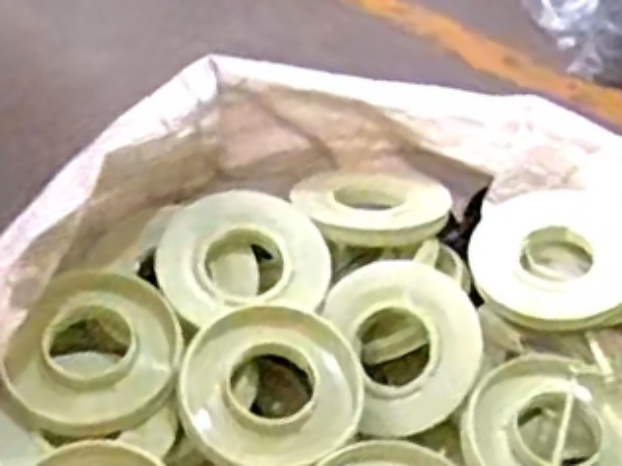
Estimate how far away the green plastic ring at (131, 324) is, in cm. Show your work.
Edges: (0, 355), (181, 355)
Real size ~ 13.1 cm
Size in pixels = 181 - 0 = 181 px
Focal length ~ 1090 px
Depth = focal length * real size / size in pixels = 1090 * 13.1 / 181 = 78.9 cm
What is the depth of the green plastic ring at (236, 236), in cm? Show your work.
Edges: (154, 258), (331, 258)
Real size ~ 13.8 cm
Size in pixels = 331 - 154 = 177 px
Depth = focal length * real size / size in pixels = 1090 * 13.8 / 177 = 85.0 cm
